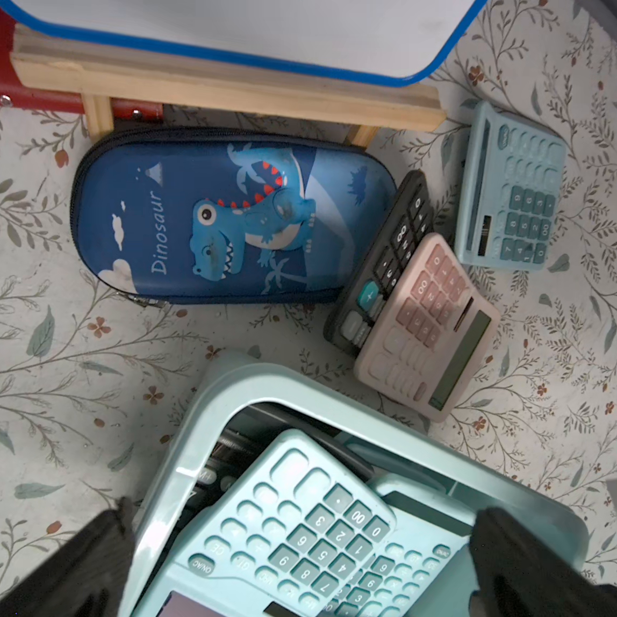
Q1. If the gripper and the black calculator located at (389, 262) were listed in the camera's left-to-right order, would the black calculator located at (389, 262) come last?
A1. yes

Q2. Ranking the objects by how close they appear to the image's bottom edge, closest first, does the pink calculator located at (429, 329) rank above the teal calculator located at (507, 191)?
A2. yes

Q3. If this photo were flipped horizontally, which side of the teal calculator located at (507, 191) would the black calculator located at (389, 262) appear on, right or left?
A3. right

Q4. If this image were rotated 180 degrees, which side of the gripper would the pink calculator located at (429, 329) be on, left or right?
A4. left

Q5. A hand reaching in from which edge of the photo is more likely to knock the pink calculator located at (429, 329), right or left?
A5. right

